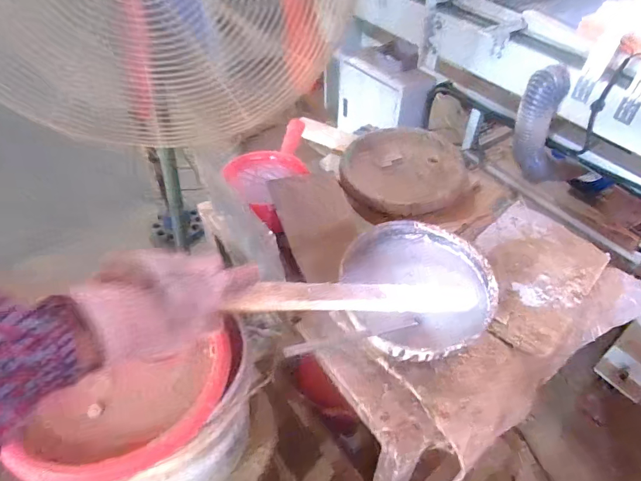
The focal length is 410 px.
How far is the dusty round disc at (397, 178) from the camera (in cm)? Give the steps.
Edges: (338, 172), (467, 172)
Real size ≈ 32.4 cm
Size in pixels = 467 - 338 = 129 px
Distance = focal length * real size / size in pixels = 410 * 32.4 / 129 = 103.0 cm
